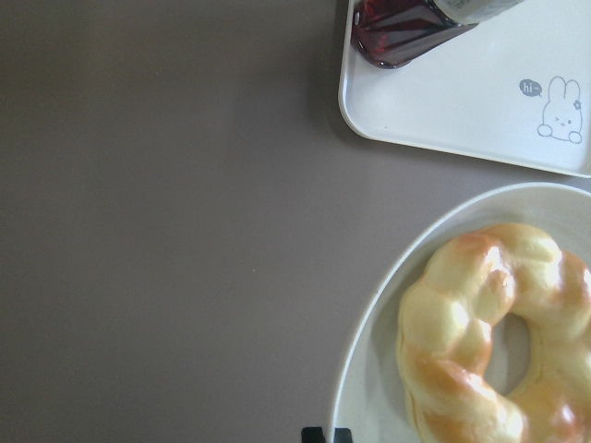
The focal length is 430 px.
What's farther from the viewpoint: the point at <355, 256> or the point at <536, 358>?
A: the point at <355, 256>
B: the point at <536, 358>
A
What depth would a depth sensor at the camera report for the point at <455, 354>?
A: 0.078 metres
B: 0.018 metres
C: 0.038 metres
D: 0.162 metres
D
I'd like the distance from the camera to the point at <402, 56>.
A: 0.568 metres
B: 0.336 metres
B
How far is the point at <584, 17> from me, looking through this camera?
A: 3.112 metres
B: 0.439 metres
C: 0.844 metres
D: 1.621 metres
B
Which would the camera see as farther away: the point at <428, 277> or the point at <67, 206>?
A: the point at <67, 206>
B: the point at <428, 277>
A
